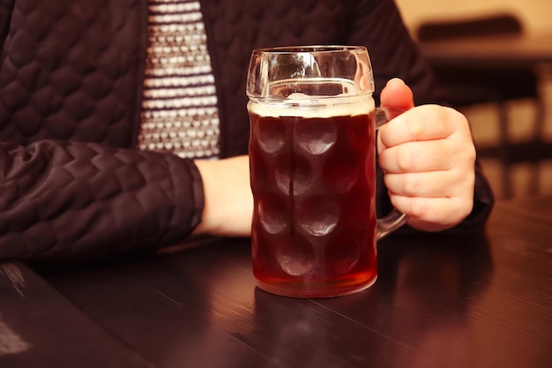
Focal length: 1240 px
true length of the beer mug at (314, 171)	15.4 centimetres
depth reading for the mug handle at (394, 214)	84.4 centimetres
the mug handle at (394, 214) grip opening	1.8 centimetres
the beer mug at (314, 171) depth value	75.4 centimetres
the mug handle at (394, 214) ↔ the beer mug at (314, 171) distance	11.1 centimetres
